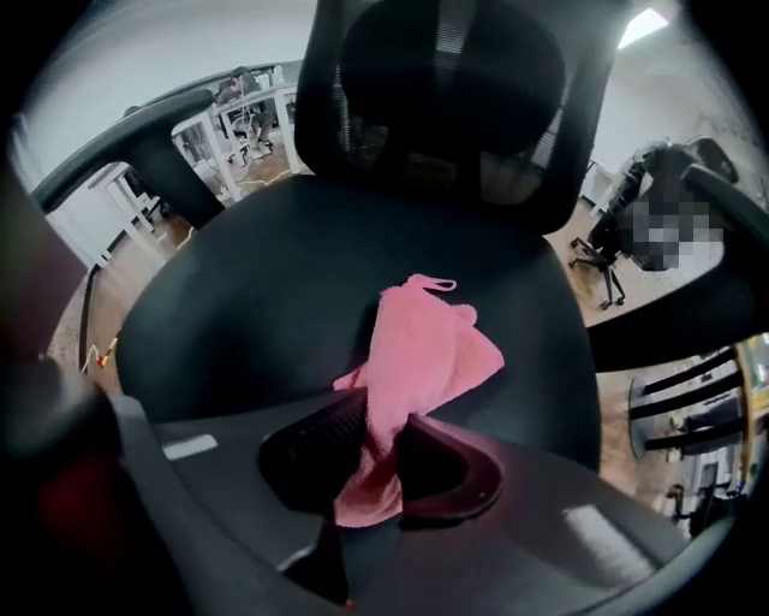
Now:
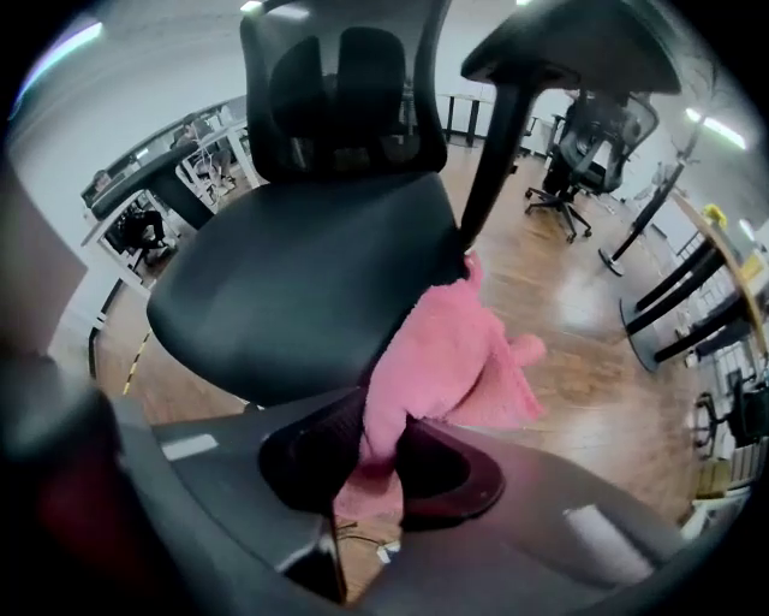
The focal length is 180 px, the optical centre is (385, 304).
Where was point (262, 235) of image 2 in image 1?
[286, 301]
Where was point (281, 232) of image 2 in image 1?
[324, 315]
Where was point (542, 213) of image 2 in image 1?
[584, 270]
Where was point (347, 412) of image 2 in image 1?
on the gripper
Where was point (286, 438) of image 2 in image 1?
on the gripper
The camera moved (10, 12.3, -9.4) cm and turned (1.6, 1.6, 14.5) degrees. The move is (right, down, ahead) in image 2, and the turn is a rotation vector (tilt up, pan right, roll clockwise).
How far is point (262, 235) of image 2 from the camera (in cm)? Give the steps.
In image 1: (286, 301)
Lens distortion: too large to triangulate
Depth ≈ 22.6 cm
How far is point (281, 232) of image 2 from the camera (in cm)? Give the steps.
In image 1: (324, 315)
Lens distortion: too large to triangulate
Depth ≈ 22.2 cm
